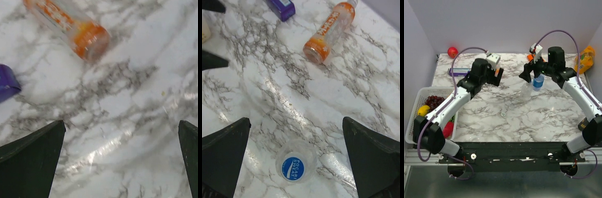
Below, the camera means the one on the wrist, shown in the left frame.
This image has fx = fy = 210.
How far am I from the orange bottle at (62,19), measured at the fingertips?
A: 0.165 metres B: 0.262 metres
B
